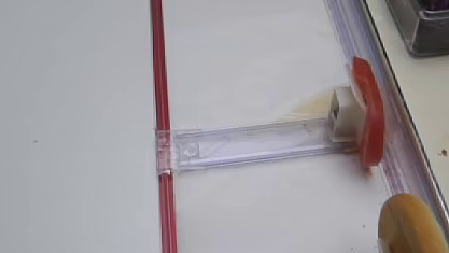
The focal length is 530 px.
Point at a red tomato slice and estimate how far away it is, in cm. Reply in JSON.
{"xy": [372, 145], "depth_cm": 35.8}
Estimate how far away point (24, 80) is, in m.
0.455
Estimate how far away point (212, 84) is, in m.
0.445
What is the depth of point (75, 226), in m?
0.375
